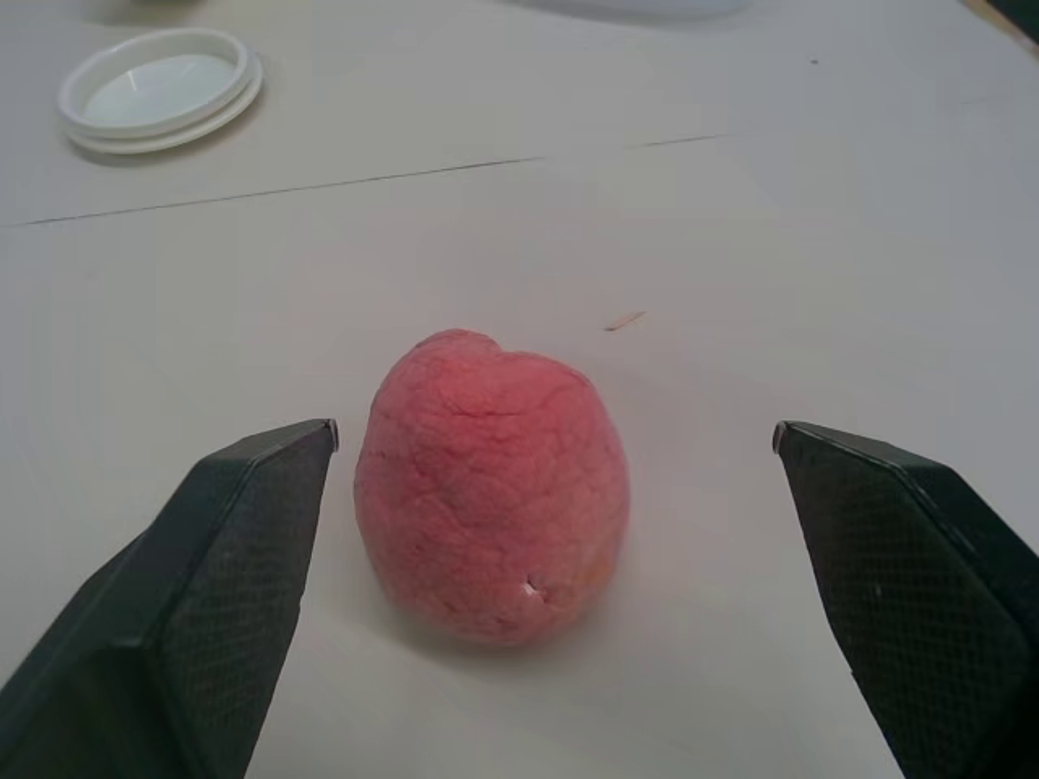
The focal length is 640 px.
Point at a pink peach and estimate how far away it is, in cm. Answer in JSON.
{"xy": [492, 489], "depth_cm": 11.8}
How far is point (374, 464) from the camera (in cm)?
12.8
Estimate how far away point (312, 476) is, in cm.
8.7
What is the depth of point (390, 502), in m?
0.126
